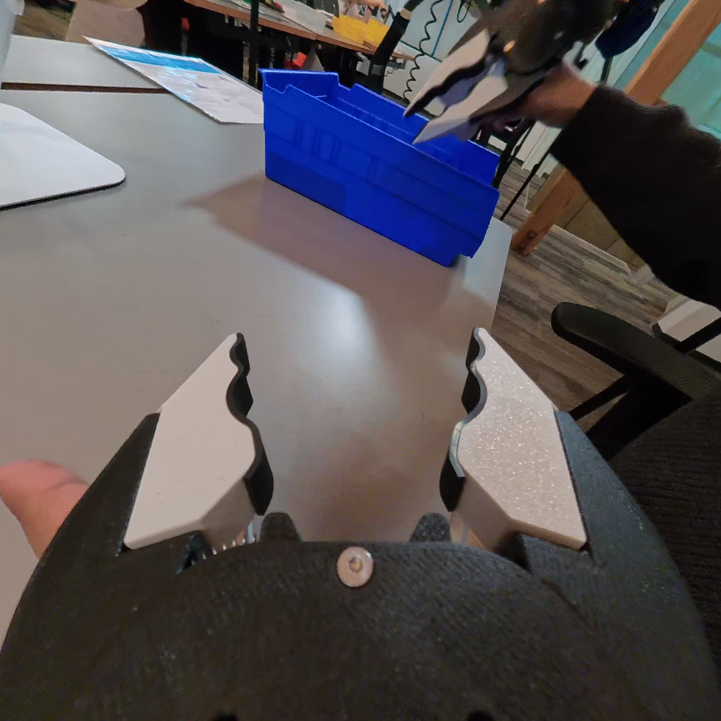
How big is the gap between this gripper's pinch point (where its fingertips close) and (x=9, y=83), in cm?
52.1

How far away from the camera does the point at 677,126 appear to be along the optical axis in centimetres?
30.3

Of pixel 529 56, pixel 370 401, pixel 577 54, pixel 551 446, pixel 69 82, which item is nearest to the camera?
pixel 551 446

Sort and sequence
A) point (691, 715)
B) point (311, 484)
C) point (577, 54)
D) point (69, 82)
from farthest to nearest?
point (577, 54) > point (69, 82) > point (311, 484) > point (691, 715)

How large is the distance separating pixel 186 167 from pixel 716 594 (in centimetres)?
55.2

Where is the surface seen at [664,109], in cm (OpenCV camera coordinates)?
(30.7, -25.4, 30.6)

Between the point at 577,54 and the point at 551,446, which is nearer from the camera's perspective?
the point at 551,446

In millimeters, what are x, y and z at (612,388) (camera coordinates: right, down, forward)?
(598, 66, 719)

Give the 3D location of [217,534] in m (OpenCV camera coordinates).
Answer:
(-0.029, 0.036, 0.062)

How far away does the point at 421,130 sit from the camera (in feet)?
1.147

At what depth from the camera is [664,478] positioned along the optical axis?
8.92 inches

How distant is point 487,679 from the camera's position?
1.54 inches

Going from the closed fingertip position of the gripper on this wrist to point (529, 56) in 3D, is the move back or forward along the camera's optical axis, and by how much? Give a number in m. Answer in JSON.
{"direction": "forward", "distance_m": 0.140}

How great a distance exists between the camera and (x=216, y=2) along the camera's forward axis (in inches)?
62.95

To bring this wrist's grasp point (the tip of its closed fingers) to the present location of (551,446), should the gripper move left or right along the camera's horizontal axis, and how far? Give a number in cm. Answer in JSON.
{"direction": "right", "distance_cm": 4.8}

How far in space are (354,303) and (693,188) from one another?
1.189 ft

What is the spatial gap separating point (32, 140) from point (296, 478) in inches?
15.41

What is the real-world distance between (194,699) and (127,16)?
9.692 ft

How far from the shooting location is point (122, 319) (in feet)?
0.641

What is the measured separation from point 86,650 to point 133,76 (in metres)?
0.707

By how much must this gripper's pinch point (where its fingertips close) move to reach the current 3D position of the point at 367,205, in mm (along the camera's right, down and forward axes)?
(8, -175, 217)

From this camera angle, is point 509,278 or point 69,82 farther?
point 509,278

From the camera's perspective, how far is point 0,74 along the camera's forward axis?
0.236m

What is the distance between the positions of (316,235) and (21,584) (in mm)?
328

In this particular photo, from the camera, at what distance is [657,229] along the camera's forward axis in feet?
1.099

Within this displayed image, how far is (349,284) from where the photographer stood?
0.987 feet

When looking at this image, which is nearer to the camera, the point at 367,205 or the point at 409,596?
the point at 409,596
